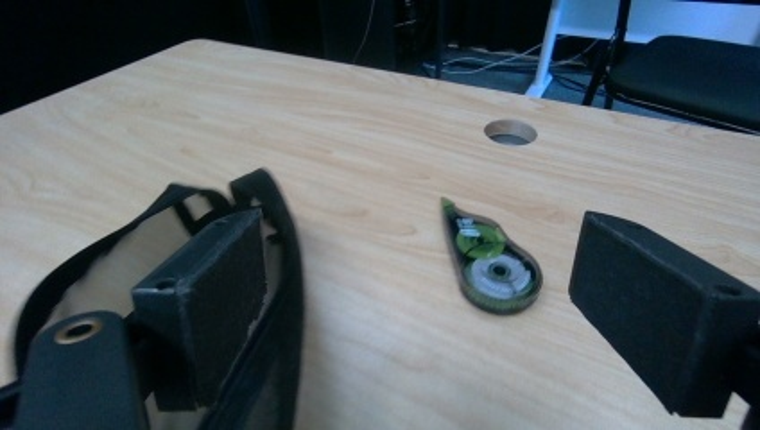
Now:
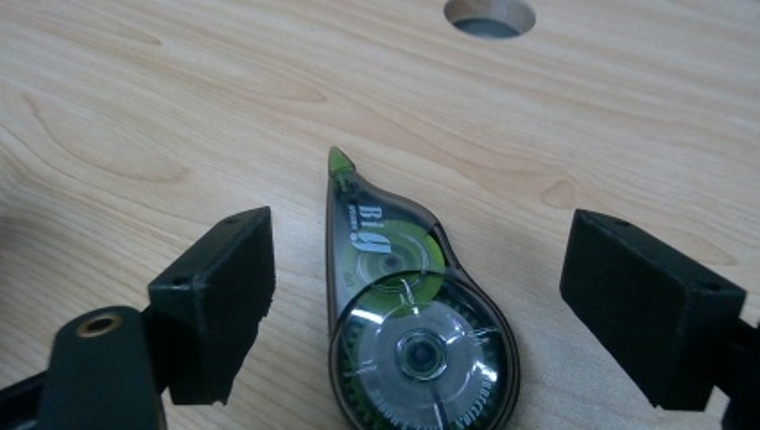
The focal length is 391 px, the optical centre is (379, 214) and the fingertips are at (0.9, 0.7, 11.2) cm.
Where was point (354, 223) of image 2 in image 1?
[460, 225]
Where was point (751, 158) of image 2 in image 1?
[657, 200]
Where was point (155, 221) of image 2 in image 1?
[356, 232]
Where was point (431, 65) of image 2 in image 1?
[481, 159]
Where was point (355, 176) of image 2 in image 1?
[455, 208]
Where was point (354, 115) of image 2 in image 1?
[445, 184]
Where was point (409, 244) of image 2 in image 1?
[487, 233]
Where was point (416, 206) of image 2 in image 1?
[487, 219]
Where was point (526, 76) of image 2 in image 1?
[534, 163]
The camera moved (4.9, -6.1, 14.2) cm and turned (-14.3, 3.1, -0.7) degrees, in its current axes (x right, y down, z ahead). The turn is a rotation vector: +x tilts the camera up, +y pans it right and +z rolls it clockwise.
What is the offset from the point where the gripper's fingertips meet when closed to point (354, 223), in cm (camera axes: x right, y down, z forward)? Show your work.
Match in image 1: (460, 225)
Lens distortion: small
With the camera's turn undone = (460, 225) rotated by (14.3, -3.1, 0.7) degrees = (440, 127)
Disparity in y = 127 - 223 = -96 px
Pixels from centre = 127 - 214 = -87 px
Depth = (focal length * move down - pixels from centre * move ahead) / disparity = (391 * (-6.1) - (-87) * 14.2) / (-96) = (-2385.1 - (-1235.4)) / (-96) = -1149.7 / (-96) = 12.0 cm
Right of the camera = (x - centre x) * depth / focal length = (354 - 379) * 12.0 / 391 = -0.8 cm
Down from the camera = (y - centre y) * depth / focal length = (223 - 214) * 12.0 / 391 = 0.3 cm
Offset = (right, down, depth) - fingertips = (-0.8, 0.3, 12.0) - (0.9, 0.7, 11.2) = (-1.7, -0.4, 0.8) cm
Between the fingers? maybe
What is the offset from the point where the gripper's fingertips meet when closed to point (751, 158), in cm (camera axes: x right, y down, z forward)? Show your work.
Match in image 1: (657, 200)
Lens distortion: small
With the camera's turn undone = (657, 200) rotated by (14.3, -3.1, 0.7) degrees = (637, 105)
Disparity in x = 637 - 751 = -114 px
Pixels from centre = 637 - 379 = 258 px
Depth = (focal length * move right - pixels from centre * move ahead) / disparity = (391 * 4.9 - 258 * 14.2) / (-114) = (1915.9 - 3663.6) / (-114) = -1747.7 / (-114) = 15.3 cm
Right of the camera = (x - centre x) * depth / focal length = (751 - 379) * 15.3 / 391 = 14.6 cm
Down from the camera = (y - centre y) * depth / focal length = (158 - 214) * 15.3 / 391 = -2.2 cm
Offset = (right, down, depth) - fingertips = (14.6, -2.2, 15.3) - (0.9, 0.7, 11.2) = (13.7, -2.9, 4.1) cm
Between the fingers? no
